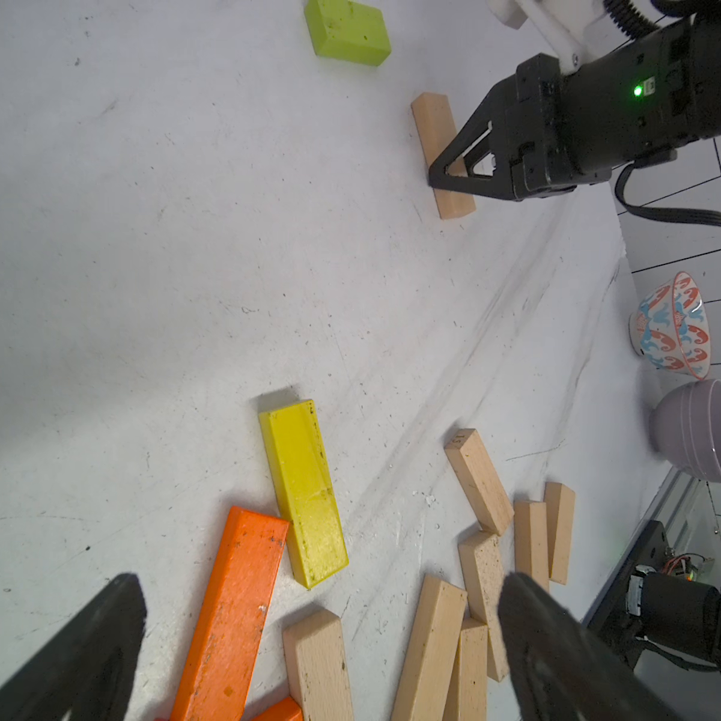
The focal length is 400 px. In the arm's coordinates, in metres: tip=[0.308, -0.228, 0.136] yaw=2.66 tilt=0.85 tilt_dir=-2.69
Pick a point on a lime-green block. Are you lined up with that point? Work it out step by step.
Lime-green block: at (346, 26)
Going straight down, the gripper lands at: (173, 515)
Error right in the image ≈ 0.088 m
Error up in the image ≈ 0.285 m
Image right, in the arm's axes = (cos(yaw), sin(yaw)) = (cos(2.66), sin(2.66)) = (-0.886, 0.463)
Image up, in the arm's axes = (-sin(yaw), cos(yaw)) = (-0.463, -0.886)
Move = error right * image right + error up * image up = 0.088 * (-0.886, 0.463) + 0.285 * (-0.463, -0.886) = (-0.210, -0.212) m
Target = tip + move = (0.308, -0.228) + (-0.210, -0.212) = (0.098, -0.440) m
Distance to move = sqrt((-0.210)^2 + (-0.212)^2) = 0.298 m
Lined up (within 0.02 m)? 0.298 >= 0.02, so no
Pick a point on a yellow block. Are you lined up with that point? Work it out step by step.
Yellow block: at (290, 429)
Going straight down, the gripper lands at: (173, 515)
Error right in the image ≈ 0.054 m
Error up in the image ≈ 0.039 m
Image right, in the arm's axes = (cos(yaw), sin(yaw)) = (cos(2.66), sin(2.66)) = (-0.886, 0.463)
Image up, in the arm's axes = (-sin(yaw), cos(yaw)) = (-0.463, -0.886)
Move = error right * image right + error up * image up = 0.054 * (-0.886, 0.463) + 0.039 * (-0.463, -0.886) = (-0.066, -0.010) m
Target = tip + move = (0.308, -0.228) + (-0.066, -0.010) = (0.242, -0.238) m
Distance to move = sqrt((-0.066)^2 + (-0.010)^2) = 0.067 m
Lined up (within 0.02 m)? 0.067 >= 0.02, so no
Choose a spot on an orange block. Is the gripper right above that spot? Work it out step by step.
Orange block: at (234, 609)
Going straight down, the gripper lands at: (173, 515)
Error right in the image ≈ 0.027 m
Error up in the image ≈ -0.039 m
Image right, in the arm's axes = (cos(yaw), sin(yaw)) = (cos(2.66), sin(2.66)) = (-0.886, 0.463)
Image up, in the arm's axes = (-sin(yaw), cos(yaw)) = (-0.463, -0.886)
Move = error right * image right + error up * image up = 0.027 * (-0.886, 0.463) + (-0.039) * (-0.463, -0.886) = (-0.006, 0.047) m
Target = tip + move = (0.308, -0.228) + (-0.006, 0.047) = (0.302, -0.181) m
Distance to move = sqrt((-0.006)^2 + 0.047^2) = 0.047 m
Lined up (within 0.02 m)? 0.047 >= 0.02, so no
